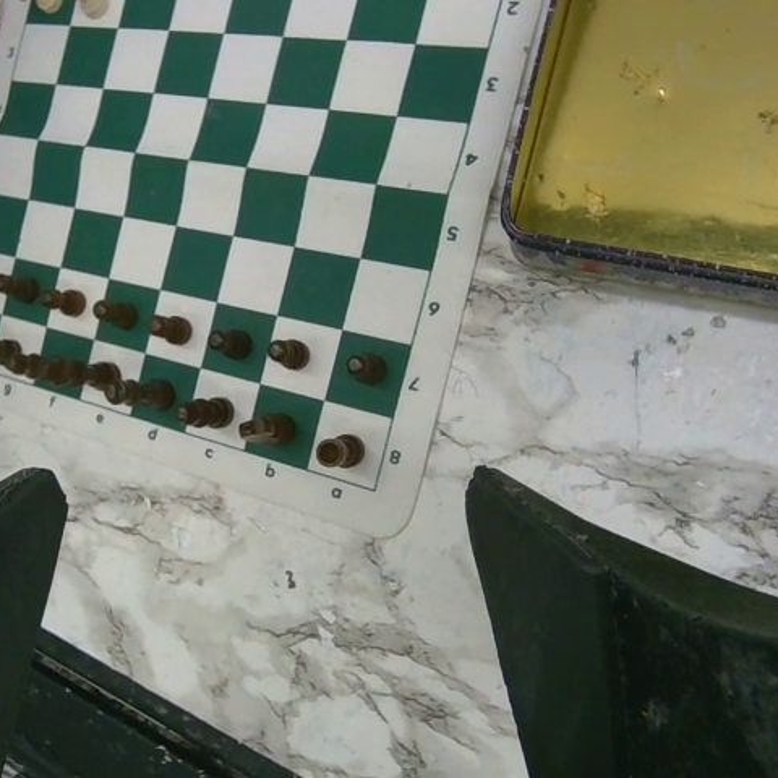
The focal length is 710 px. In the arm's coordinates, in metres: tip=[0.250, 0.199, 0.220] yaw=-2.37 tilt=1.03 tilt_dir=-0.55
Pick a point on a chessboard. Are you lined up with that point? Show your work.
Chessboard: at (232, 162)
Spot straight below the gripper: (440, 472)
Error right in the image ≈ -0.106 m
Error up in the image ≈ 0.169 m
Image right, in the arm's axes = (cos(yaw), sin(yaw)) = (cos(-2.37), sin(-2.37)) = (-0.717, -0.697)
Image up, in the arm's axes = (-sin(yaw), cos(yaw)) = (0.697, -0.717)
Move = error right × image right + error up × image up = -0.106 × (-0.717, -0.697) + 0.169 × (0.697, -0.717) = (0.194, -0.047) m
Target = tip + move = (0.250, 0.199) + (0.194, -0.047) = (0.444, 0.152) m
Distance to move = √(0.194² + (-0.047)²) = 0.200 m
Lined up (within 0.02 m)? 0.200 ≥ 0.02, so no
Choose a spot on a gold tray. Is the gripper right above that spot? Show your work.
Gold tray: at (748, 128)
Spot straight below the gripper: (440, 472)
Error right in the image ≈ 0.135 m
Error up in the image ≈ 0.143 m
Image right, in the arm's axes = (cos(yaw), sin(yaw)) = (cos(-2.37), sin(-2.37)) = (-0.717, -0.697)
Image up, in the arm's axes = (-sin(yaw), cos(yaw)) = (0.697, -0.717)
Move = error right × image right + error up × image up = 0.135 × (-0.717, -0.697) + 0.143 × (0.697, -0.717) = (0.003, -0.197) m
Target = tip + move = (0.250, 0.199) + (0.003, -0.197) = (0.253, 0.002) m
Distance to move = √(0.003² + (-0.197)²) = 0.197 m
Lined up (within 0.02 m)? 0.197 ≥ 0.02, so no
